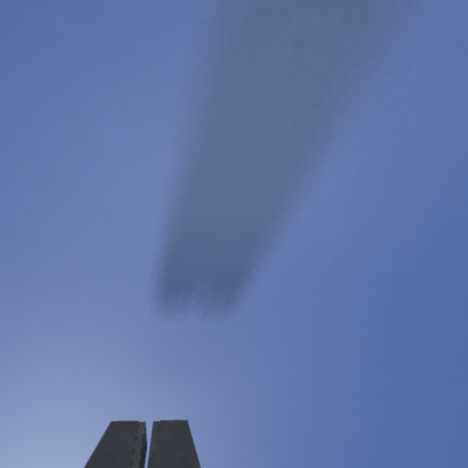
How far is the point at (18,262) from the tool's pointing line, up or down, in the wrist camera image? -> Up by 2.4 cm.
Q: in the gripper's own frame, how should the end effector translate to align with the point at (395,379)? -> Right by 3.8 cm / up by 0.3 cm.
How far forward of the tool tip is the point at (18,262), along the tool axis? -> 0.9 cm.
